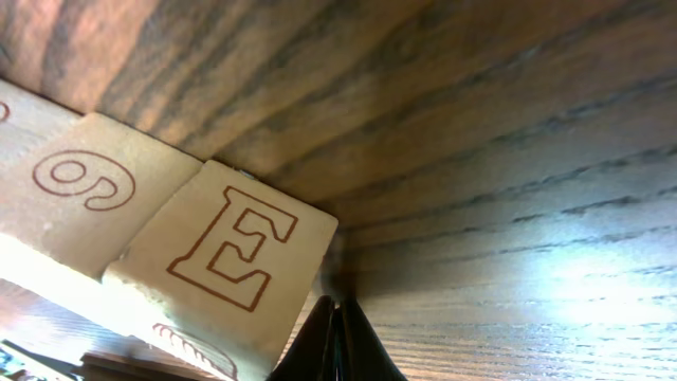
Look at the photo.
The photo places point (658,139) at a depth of 4.1 centimetres.
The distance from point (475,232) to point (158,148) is 6.5 centimetres.
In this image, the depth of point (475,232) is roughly 6.1 centimetres.
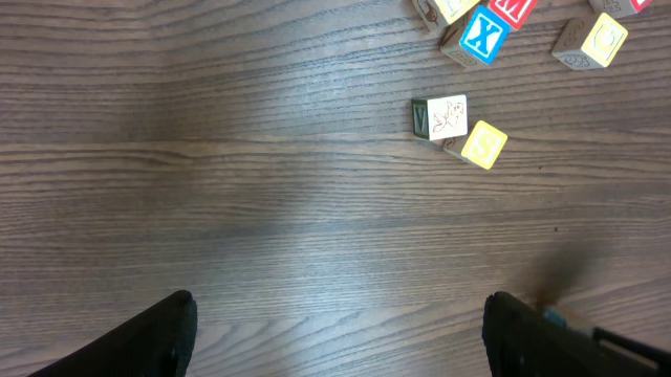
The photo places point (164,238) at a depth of 26.7 centimetres.
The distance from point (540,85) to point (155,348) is 32.5 centimetres.
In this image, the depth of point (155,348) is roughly 7.4 centimetres.
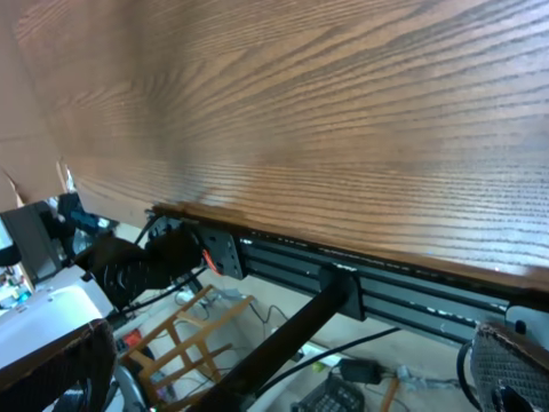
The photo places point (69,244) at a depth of 276.5 centimetres.
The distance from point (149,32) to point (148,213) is 29.0 centimetres.
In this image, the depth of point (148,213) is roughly 63.9 centimetres.
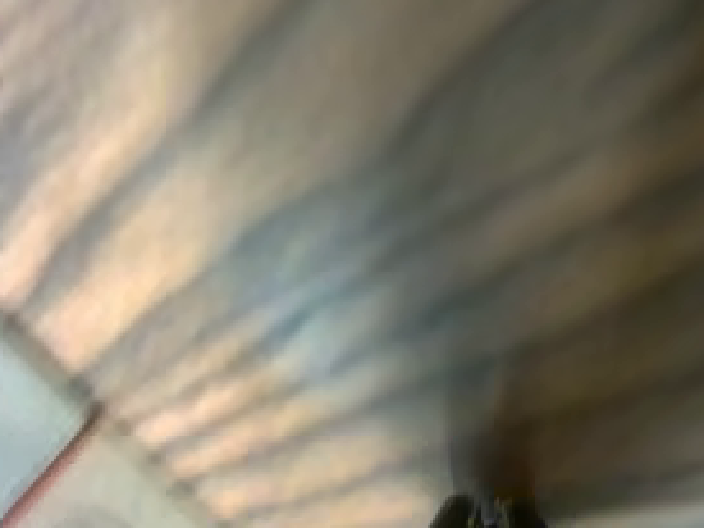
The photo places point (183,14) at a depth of 6.8 centimetres.
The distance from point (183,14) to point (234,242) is 2.3 centimetres.
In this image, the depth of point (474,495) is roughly 8.9 centimetres.
